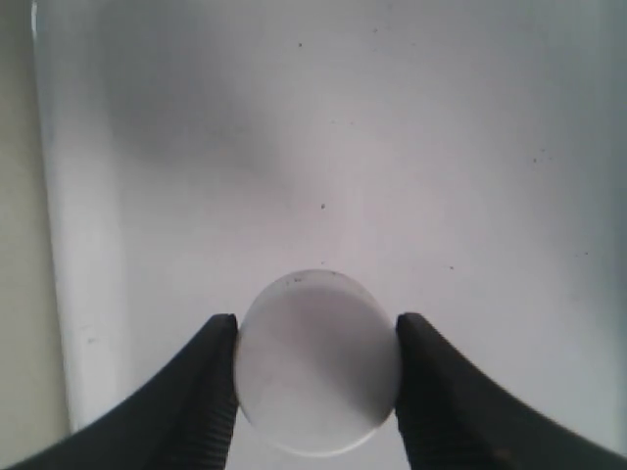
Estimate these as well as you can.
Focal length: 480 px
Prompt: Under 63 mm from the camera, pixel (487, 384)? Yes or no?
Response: No

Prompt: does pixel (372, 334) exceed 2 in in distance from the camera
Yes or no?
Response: Yes

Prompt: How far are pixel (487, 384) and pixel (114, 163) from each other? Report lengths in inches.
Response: 5.5 in

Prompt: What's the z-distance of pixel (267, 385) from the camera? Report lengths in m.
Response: 0.084 m

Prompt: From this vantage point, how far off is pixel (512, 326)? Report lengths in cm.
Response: 15.6 cm

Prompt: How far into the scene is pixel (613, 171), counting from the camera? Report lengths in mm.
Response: 149 mm

